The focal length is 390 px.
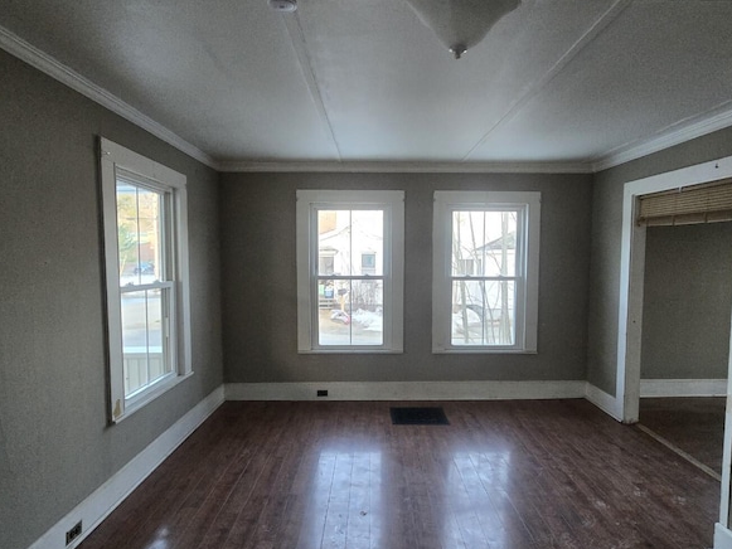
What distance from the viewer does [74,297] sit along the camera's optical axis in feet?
6.82

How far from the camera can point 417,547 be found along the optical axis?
202cm

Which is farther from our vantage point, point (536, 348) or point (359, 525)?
point (536, 348)

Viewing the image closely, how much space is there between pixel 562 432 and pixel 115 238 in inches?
147

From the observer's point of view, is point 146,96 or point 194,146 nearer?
point 146,96

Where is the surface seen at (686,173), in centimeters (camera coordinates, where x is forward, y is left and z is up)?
(291, -237, 75)

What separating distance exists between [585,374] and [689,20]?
3547mm

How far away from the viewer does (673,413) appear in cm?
376

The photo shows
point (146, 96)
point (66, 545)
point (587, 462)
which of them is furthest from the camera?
point (587, 462)

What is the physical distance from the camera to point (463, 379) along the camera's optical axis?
4191mm

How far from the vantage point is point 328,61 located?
74.6 inches

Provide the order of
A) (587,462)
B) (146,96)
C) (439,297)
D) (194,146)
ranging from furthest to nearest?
(439,297) > (194,146) > (587,462) > (146,96)

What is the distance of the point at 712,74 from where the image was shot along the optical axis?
6.67ft

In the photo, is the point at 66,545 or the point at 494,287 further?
the point at 494,287

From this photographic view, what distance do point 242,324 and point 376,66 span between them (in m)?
3.01

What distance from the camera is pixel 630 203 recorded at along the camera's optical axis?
11.4ft

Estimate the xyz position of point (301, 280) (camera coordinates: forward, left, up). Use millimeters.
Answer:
(4101, 670, -64)

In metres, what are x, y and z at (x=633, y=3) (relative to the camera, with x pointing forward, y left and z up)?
(1.45, -0.98, 0.99)

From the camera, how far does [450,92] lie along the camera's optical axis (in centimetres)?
224

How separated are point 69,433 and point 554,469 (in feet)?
10.00

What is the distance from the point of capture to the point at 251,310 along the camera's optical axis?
414cm

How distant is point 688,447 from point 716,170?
215cm

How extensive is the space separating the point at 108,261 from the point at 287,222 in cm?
197
